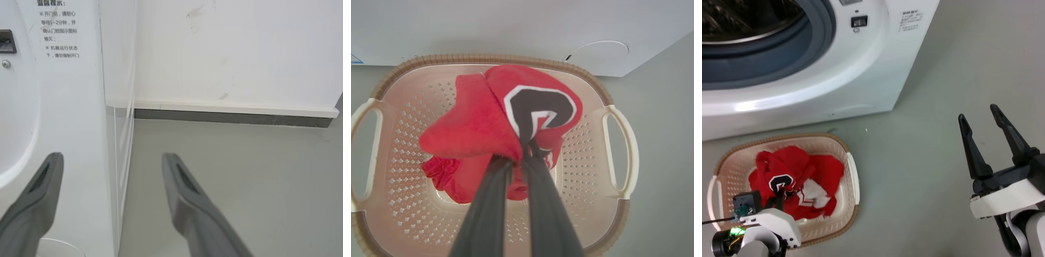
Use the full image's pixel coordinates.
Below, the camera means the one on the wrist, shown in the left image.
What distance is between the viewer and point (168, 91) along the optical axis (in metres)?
0.896

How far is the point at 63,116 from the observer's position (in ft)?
0.797

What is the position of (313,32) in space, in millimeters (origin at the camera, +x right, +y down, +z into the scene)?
(383, -264, 811)

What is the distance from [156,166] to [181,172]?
0.666 m

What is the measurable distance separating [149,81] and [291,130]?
0.517 metres

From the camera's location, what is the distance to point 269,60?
85.1 centimetres

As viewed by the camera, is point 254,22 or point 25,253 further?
point 254,22

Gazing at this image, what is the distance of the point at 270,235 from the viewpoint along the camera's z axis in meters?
0.631

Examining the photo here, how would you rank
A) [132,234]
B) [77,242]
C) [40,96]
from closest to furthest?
[40,96]
[77,242]
[132,234]

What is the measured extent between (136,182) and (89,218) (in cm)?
35.0

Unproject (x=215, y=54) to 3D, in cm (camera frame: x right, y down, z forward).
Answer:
(12.7, -22.2, 83.1)

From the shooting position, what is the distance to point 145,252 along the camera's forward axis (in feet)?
1.790

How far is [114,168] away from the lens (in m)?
0.336

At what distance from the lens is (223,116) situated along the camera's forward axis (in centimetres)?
95.7

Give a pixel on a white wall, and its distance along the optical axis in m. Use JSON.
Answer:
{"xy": [242, 42], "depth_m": 0.813}

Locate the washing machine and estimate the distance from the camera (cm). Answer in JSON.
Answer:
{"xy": [14, 143], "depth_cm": 28.5}

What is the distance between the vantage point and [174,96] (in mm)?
907

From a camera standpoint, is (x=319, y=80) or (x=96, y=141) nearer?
(x=96, y=141)
